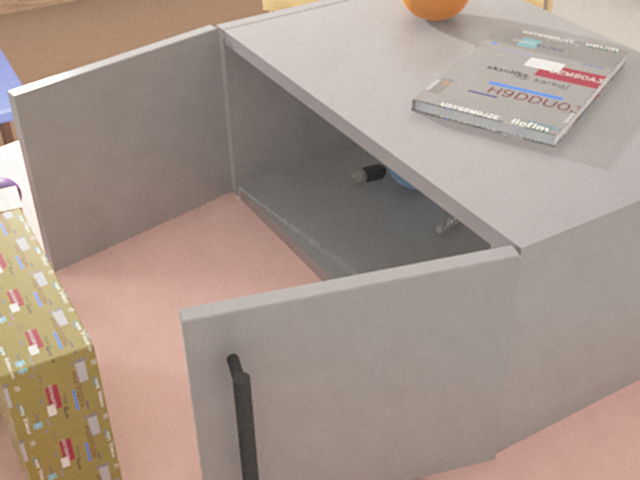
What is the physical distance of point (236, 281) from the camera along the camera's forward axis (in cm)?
92.4

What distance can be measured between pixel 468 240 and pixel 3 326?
0.496 m

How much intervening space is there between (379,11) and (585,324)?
432 millimetres

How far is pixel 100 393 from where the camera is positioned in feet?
2.054

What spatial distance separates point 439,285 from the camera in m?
0.604

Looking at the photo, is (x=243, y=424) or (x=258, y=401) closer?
(x=243, y=424)

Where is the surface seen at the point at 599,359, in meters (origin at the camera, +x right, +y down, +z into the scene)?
(0.226, 0.097, 0.744)

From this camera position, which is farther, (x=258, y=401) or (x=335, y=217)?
(x=335, y=217)

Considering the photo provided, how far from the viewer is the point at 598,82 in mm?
797

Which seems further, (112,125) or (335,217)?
(335,217)

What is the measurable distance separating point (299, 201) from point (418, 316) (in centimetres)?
42.3

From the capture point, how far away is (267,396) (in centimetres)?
61.6

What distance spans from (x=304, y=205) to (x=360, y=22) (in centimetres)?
20.5

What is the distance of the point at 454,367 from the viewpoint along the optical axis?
2.138 ft

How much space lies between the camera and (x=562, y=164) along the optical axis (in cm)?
70.6

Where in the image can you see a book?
[522, 85]

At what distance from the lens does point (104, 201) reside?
942 millimetres

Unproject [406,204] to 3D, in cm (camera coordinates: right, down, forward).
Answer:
(9.5, -3.9, 100.7)
